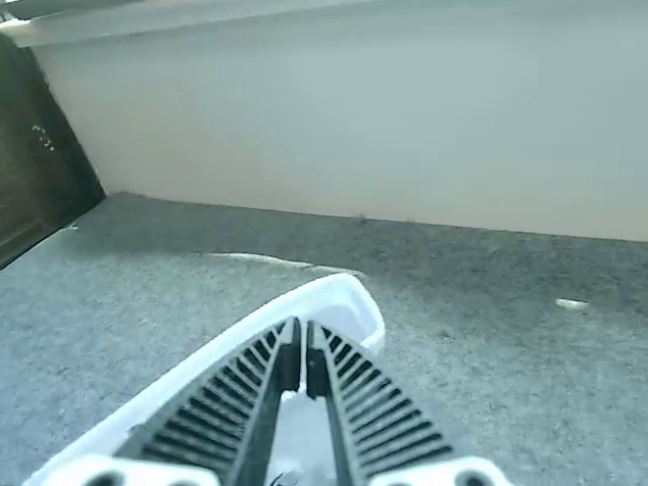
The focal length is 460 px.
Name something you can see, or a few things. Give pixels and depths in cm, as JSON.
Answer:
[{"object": "dark panel", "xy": [29, 171], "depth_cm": 65.5}, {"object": "pale wall", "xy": [406, 119], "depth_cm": 44.6}]

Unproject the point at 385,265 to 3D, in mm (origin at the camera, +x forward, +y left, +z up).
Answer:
(465, -62, -23)

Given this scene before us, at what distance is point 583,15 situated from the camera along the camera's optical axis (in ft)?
1.093

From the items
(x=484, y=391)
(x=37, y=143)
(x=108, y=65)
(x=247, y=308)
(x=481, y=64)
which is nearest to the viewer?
(x=484, y=391)

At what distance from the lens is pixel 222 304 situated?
0.468 m

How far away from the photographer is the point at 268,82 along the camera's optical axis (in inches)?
19.08

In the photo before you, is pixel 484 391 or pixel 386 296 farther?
pixel 386 296

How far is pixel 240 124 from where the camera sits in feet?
1.757

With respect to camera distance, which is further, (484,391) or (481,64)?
(481,64)

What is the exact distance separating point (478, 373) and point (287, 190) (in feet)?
1.048

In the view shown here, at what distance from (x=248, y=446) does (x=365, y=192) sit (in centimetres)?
44.9

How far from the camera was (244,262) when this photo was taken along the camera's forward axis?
518 mm

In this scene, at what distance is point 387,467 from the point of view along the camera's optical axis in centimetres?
8.0

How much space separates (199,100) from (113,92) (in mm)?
136

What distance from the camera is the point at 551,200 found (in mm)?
431

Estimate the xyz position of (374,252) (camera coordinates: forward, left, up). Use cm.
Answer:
(48.5, -5.3, -1.0)

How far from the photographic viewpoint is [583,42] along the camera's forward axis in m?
0.344

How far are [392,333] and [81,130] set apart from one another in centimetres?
55.0
